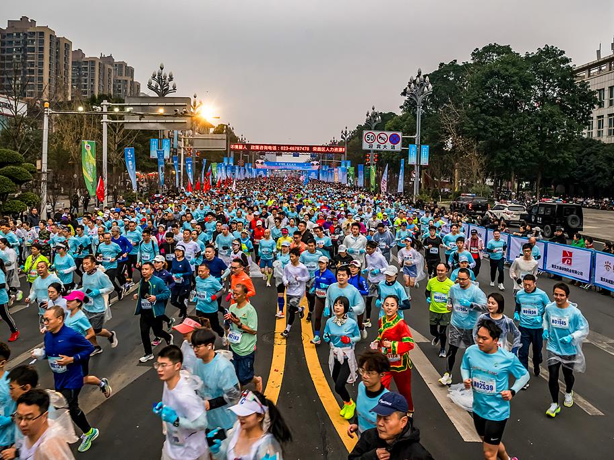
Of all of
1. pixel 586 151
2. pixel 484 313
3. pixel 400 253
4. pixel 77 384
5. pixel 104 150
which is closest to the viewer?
pixel 77 384

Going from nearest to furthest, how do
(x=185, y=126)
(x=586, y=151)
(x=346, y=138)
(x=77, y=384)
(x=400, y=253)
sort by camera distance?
(x=77, y=384) → (x=400, y=253) → (x=185, y=126) → (x=586, y=151) → (x=346, y=138)

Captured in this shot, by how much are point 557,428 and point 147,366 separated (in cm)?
562

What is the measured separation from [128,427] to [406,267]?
7.26 metres

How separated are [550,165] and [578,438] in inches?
1865

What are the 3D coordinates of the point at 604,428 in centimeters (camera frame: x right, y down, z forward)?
(349, 232, 647)

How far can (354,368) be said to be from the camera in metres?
6.27

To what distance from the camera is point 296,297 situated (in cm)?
955

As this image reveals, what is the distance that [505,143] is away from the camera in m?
46.9

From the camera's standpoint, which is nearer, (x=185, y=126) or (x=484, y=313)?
(x=484, y=313)

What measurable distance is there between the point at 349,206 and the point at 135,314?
19.4 meters

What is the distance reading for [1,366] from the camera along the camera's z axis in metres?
4.59

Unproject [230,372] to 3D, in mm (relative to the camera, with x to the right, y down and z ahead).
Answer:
(-655, 1228, 4679)

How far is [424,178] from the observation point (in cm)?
7717

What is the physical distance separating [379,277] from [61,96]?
4786 cm

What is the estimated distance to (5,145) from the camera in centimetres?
4184

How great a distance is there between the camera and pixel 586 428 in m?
6.44

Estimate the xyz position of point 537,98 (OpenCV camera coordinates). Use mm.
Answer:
(20859, -11898, 49875)

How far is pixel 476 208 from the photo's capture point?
42.6 meters

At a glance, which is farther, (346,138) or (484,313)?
(346,138)

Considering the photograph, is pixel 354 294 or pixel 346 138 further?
pixel 346 138

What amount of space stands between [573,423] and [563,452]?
0.92 metres

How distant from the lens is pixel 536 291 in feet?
24.7
